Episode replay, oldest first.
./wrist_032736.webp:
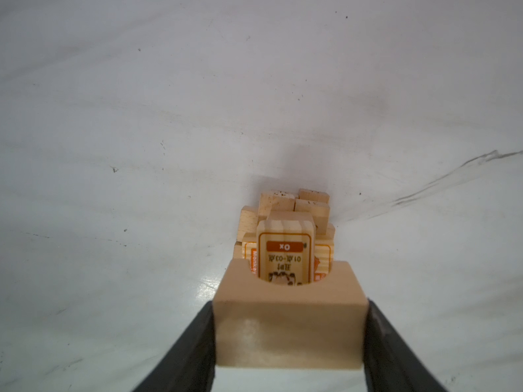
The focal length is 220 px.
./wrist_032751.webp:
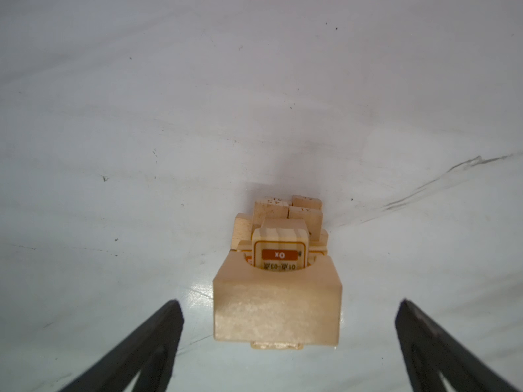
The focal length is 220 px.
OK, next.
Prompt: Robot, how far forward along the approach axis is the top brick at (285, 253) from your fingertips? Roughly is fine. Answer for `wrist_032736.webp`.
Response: 25mm

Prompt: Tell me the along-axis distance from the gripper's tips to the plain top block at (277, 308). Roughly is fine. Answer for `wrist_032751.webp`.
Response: 6mm

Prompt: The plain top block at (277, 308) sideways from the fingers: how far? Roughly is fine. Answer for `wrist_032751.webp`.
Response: 4mm left

